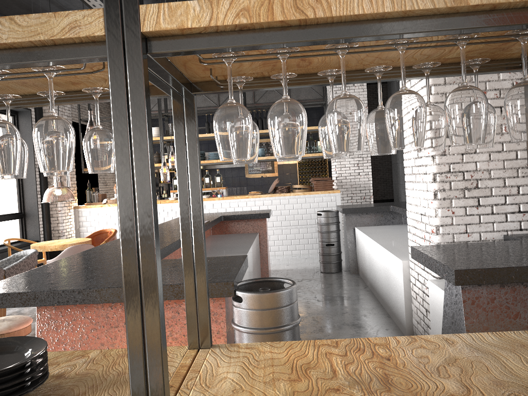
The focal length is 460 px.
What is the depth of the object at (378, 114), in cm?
142.4
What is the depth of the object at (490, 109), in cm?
140.9
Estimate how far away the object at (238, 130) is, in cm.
144.7
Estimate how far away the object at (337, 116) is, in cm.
143.2
